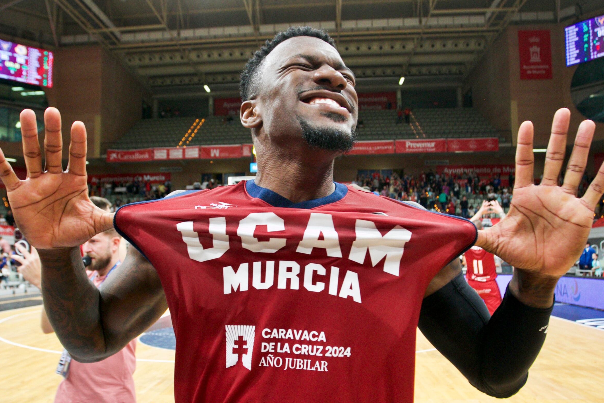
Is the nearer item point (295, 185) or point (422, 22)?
point (295, 185)

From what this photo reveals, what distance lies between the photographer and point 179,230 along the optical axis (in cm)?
138

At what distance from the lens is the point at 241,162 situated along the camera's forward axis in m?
25.6

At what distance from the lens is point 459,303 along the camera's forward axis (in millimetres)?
1474

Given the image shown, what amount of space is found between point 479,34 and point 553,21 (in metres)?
3.61

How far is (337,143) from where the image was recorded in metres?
1.47

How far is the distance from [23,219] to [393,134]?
23.6 m

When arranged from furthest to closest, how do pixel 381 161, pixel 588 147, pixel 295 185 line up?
pixel 381 161 > pixel 295 185 > pixel 588 147

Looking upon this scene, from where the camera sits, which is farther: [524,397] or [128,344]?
[524,397]

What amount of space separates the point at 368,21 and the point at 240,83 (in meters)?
21.5

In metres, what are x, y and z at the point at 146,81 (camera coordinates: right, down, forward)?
(-10.38, -8.01, 28.51)

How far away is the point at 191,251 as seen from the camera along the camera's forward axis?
135 cm

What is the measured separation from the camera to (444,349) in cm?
150

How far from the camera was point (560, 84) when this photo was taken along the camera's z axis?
70.8 feet

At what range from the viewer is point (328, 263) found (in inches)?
51.0

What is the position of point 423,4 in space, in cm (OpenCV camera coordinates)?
(623, -1012, 2185)

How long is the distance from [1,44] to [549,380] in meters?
26.3

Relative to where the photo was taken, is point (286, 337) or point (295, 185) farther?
point (295, 185)

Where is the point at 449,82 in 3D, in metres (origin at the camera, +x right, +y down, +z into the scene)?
(9.68, -7.78, 27.91)

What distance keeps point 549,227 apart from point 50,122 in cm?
152

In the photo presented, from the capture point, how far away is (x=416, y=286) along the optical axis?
1284 millimetres

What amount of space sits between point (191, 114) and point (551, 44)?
22117mm

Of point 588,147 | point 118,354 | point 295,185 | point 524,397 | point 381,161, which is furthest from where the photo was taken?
point 381,161
